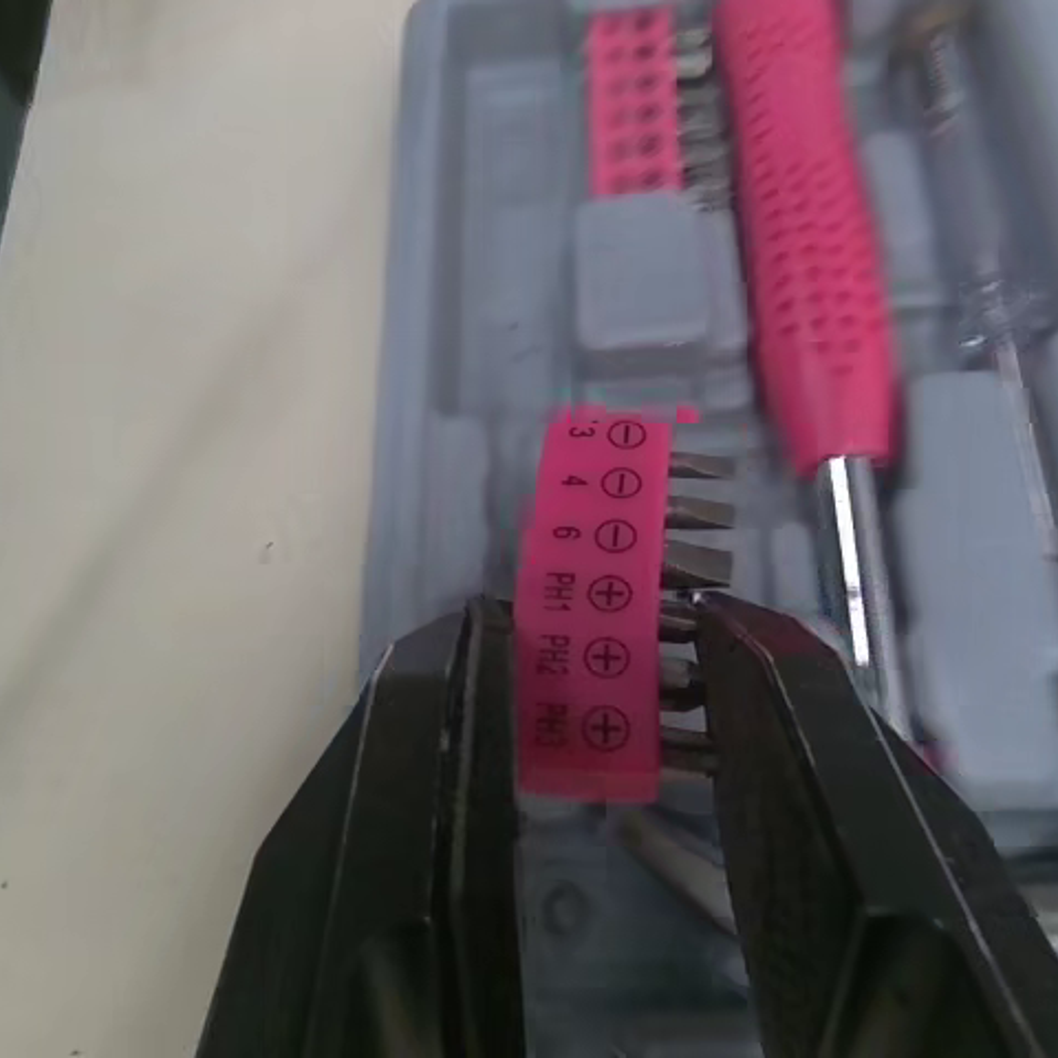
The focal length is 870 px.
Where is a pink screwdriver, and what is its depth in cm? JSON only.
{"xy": [827, 362], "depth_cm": 13.1}
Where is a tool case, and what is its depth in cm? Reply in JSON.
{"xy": [547, 292], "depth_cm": 15.2}
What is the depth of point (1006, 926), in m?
0.056
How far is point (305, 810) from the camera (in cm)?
6.4
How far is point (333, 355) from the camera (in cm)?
15.6
